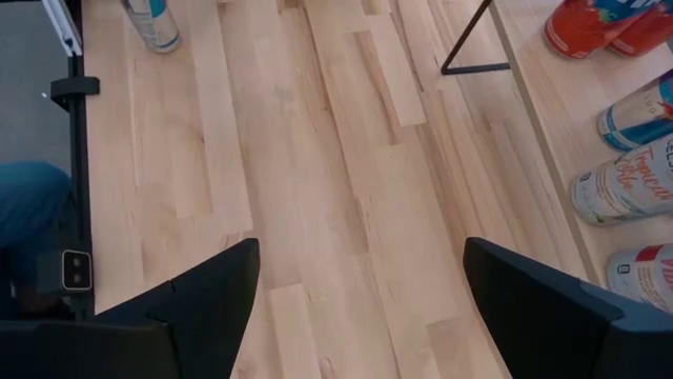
To open up the sideways distance to the red can @ (x=648, y=33), should the arm shift right or left as seen by the wrist camera?
[A] right
[B] left
B
Compared with the left side of the image, does the right side show less or more of the white can @ (x=638, y=267)?
[A] less
[B] more
B
